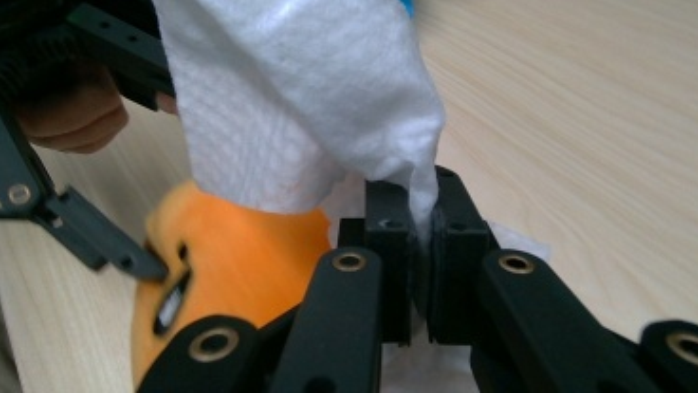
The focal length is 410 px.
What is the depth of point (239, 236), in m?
0.121
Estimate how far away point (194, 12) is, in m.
0.080
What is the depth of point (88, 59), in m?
0.168
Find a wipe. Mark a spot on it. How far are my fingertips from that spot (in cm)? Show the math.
Where the fingertips would meet: at (400, 189), depth ≈ 11.2 cm
Wipe: at (310, 105), depth ≈ 8.1 cm
Forward = object depth − fingertip depth = 8.1 − 11.2 = -3.1 cm
Right of the fingertips ≈ -2.0 cm
Down from the fingertips ≈ -1.8 cm
Straight-line distance = √(forward² + right² + down²) = √((-3.1)² + (-2.0)² + (-1.8)²) = 4.1 cm
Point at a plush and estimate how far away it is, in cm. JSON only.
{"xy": [241, 253], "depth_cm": 11.6}
